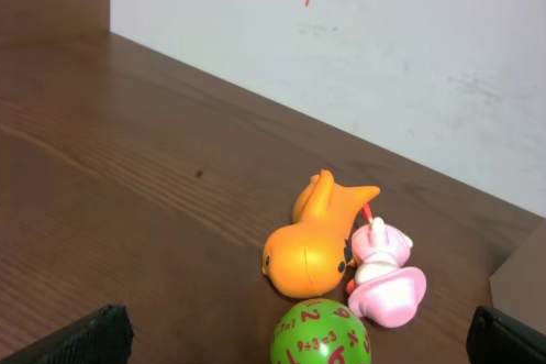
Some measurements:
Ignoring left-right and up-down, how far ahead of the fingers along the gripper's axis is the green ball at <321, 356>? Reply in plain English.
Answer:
Counting only the direction the gripper points, the green ball at <321, 356> is ahead of the jaw tips by 77 mm.
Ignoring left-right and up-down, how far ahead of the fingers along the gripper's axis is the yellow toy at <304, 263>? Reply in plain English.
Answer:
Counting only the direction the gripper points, the yellow toy at <304, 263> is ahead of the jaw tips by 153 mm.
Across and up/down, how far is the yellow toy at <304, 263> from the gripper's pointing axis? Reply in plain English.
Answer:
The alignment correction needed for the yellow toy at <304, 263> in gripper coordinates is 8 mm right and 92 mm down.
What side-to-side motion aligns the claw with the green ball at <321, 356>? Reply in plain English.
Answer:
The horizontal offset in the image from the tool tip to the green ball at <321, 356> is 17 mm right.
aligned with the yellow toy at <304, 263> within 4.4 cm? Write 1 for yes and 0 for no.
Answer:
0
